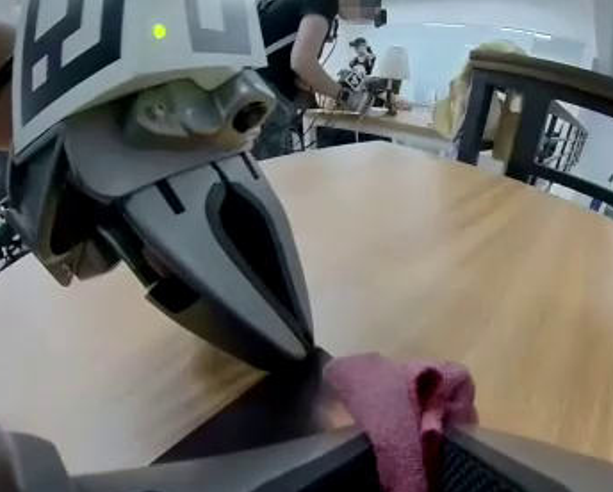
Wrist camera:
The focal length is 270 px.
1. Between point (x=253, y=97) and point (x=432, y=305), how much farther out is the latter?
The extra depth of point (x=432, y=305) over point (x=253, y=97) is 5.0 cm.
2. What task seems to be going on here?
A gripper seems to be handling a cloth at a wooden table, perhaps to wipe or fold something.
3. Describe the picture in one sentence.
A close-up view from a gripper shows a pink cloth at its jaws and another grey gripper with a black-and-white marker over a wooden table.
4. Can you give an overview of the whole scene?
A light wooden table fills much of the view, with a pink cloth at the gripper's jaws near the bottom and a second grey gripper carrying a black-and-white marker on the left. In the background, a person in dark clothing leans over another surface near a lamp. A dark chair stands on the right.
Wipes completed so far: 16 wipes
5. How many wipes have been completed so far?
16 wipes
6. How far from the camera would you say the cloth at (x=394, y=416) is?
The distance from the camera to the cloth at (x=394, y=416) comes out to 7.6 cm.
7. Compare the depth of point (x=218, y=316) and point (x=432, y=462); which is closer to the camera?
Between point (x=432, y=462) and point (x=218, y=316), the nearer to the camera turns out to be point (x=432, y=462).
